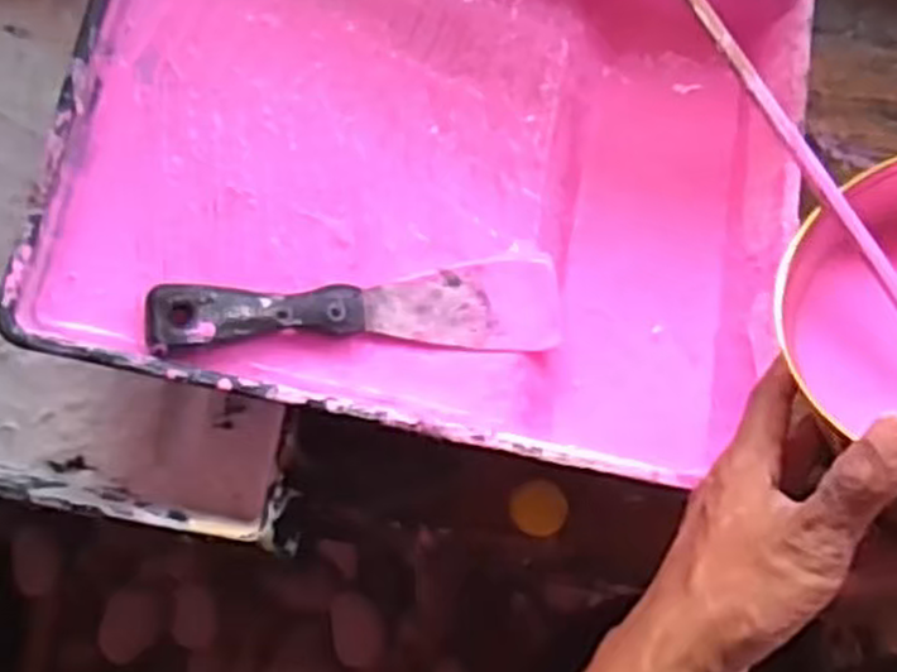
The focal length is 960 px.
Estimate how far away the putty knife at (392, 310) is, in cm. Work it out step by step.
Edge pixels: (146, 305), (560, 303)
Actual span across the line of sight ≈ 19.6 cm
Span in pixels = √((560 − 146)² + (305 − 303)²) = 414 px
Distance = focal length × actual span ÷ span in pixels = 960 × 19.6 ÷ 414 = 45.4 cm
